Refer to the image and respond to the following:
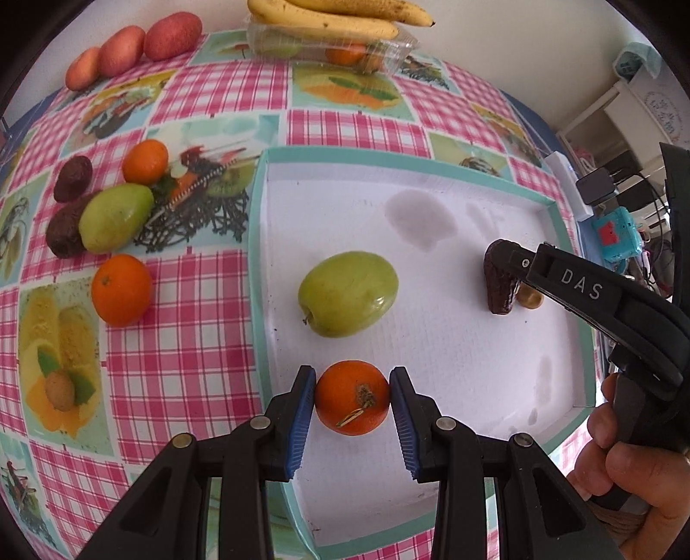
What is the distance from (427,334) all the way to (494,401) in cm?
7.6

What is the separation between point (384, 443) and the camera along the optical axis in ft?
0.437

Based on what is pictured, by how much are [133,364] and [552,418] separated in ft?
1.060

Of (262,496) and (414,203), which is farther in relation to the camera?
(414,203)

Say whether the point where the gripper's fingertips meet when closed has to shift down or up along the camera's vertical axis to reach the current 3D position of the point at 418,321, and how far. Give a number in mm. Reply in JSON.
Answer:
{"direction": "up", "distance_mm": 24}

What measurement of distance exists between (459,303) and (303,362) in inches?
4.22

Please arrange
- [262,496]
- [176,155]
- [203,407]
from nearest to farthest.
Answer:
[262,496], [203,407], [176,155]

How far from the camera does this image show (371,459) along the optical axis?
129 mm

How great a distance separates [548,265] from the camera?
0.082 m

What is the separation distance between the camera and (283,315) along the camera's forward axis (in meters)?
0.134

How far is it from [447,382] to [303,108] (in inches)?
8.85

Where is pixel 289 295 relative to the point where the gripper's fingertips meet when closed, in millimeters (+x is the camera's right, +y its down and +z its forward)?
(-31, -39, 7)

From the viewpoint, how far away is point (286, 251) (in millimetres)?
142

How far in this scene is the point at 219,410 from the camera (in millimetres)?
116

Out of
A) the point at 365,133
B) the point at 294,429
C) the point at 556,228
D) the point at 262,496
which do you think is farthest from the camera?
the point at 556,228

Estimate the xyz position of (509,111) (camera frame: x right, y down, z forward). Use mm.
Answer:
(262, -316, 289)

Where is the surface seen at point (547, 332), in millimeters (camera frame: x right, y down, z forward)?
(180, 26, 190)

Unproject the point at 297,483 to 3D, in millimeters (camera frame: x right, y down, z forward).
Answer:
(-28, 96, 115)

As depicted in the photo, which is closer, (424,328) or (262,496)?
(262,496)

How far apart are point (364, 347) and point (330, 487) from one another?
82 millimetres

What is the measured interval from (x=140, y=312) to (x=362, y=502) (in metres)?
0.158

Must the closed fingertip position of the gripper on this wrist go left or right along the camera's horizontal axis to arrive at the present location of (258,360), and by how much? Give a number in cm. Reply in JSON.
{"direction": "left", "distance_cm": 3.7}

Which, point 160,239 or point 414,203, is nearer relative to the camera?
point 160,239

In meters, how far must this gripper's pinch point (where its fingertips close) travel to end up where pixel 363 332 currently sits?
0.024

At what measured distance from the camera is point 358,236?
0.511ft

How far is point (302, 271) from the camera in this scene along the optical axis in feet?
0.466

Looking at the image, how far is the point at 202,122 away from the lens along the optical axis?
14.2 centimetres
